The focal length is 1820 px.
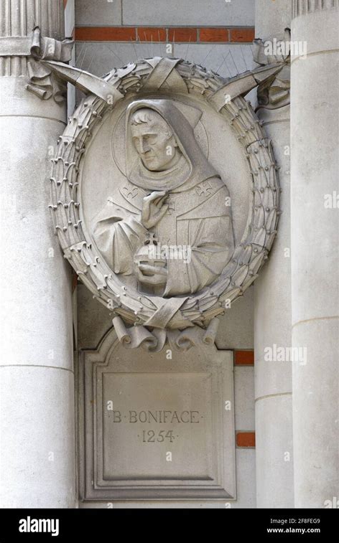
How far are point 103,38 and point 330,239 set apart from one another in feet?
7.88

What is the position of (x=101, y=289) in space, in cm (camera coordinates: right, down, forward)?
(-39, 10, 1055)

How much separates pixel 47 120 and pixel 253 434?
7.50ft

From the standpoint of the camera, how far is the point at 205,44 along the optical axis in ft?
37.4

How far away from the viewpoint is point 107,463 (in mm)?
11000

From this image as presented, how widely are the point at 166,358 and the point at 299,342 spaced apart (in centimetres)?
144

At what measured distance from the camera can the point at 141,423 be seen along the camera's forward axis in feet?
36.1

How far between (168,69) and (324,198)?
4.74ft

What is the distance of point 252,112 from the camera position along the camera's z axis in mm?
10781

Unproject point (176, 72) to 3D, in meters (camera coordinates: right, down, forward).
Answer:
(0.04, -1.18, 10.73)

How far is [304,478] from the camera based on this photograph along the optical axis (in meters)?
9.67

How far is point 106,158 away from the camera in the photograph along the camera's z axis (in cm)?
1081

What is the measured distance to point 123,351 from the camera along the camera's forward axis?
1110cm

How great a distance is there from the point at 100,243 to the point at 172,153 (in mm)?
675

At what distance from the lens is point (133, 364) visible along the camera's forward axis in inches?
436

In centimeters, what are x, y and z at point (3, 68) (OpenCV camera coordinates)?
(-97, -119, 1066)

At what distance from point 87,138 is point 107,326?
1214 millimetres

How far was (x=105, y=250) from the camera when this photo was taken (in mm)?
10648
